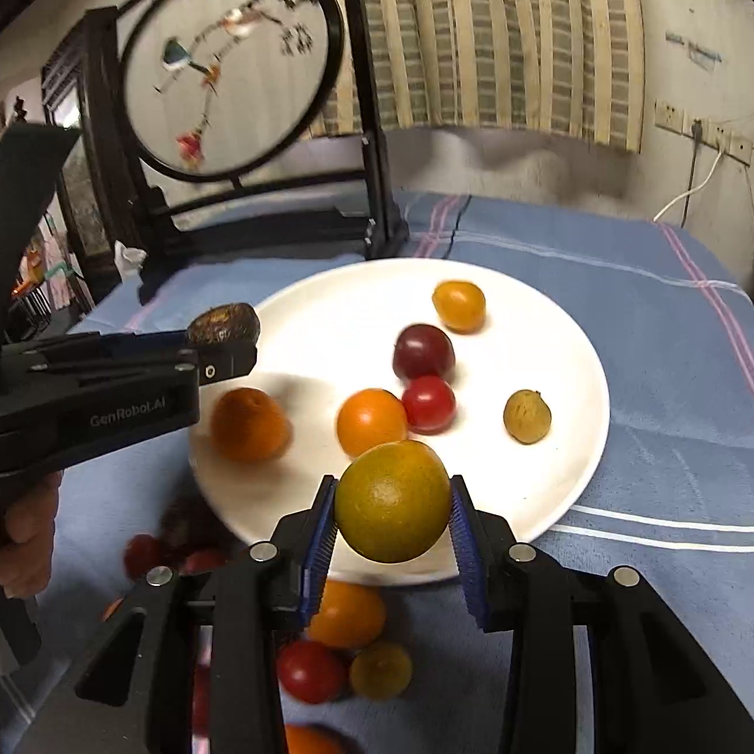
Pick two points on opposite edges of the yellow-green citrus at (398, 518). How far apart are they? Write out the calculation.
True size ≈ 3.7 cm
Opposite edges: (374, 446), (412, 559)
Apparent size = √((412 − 374)² + (559 − 446)²) = 119 px
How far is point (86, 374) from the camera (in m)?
0.072
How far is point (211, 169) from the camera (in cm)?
31.6
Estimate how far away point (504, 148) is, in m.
0.763
